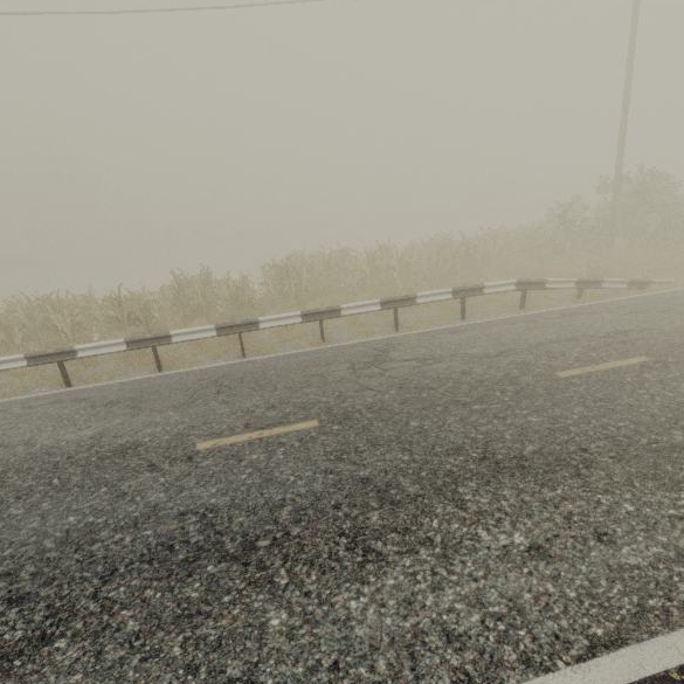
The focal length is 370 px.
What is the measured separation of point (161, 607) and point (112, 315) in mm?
11650

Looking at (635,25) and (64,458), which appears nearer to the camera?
(64,458)

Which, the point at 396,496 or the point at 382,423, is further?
the point at 382,423

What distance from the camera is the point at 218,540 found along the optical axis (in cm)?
375

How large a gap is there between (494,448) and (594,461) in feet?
3.51

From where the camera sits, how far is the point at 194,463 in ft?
16.2

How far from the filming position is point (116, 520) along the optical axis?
4110mm

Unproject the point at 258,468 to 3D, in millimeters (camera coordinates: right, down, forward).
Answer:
(-1055, 1605, 4740)

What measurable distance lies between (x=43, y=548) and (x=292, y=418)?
10.5 ft

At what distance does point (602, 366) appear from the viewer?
6.45m

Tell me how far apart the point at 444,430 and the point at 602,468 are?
1.78m

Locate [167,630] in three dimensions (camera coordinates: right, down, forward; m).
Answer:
(-1.40, 2.32, 2.99)

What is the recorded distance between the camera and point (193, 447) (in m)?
5.31

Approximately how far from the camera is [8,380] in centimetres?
954

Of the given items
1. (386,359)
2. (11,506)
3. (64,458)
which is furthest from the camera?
(386,359)

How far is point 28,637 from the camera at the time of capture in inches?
119

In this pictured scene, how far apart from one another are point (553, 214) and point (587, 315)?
11.1m

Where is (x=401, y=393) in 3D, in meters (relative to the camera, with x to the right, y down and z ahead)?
(0.99, 0.86, 6.24)

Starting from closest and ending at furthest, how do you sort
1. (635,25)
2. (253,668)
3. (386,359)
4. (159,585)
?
(253,668)
(159,585)
(386,359)
(635,25)

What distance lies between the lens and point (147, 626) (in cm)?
303

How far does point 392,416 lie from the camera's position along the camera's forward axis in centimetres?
558

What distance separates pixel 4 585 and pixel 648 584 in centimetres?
567

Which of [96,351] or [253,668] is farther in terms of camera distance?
[96,351]
